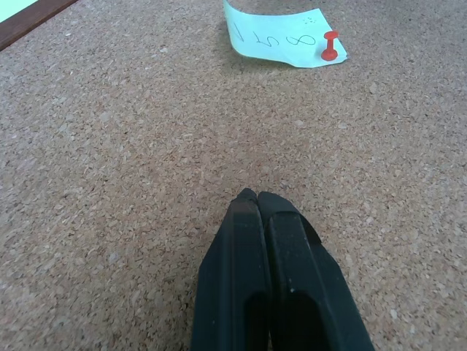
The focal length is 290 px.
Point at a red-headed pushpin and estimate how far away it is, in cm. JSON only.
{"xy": [330, 45], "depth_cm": 14.9}
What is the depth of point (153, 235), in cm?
9.9
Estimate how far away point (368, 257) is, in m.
0.10
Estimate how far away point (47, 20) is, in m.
0.17
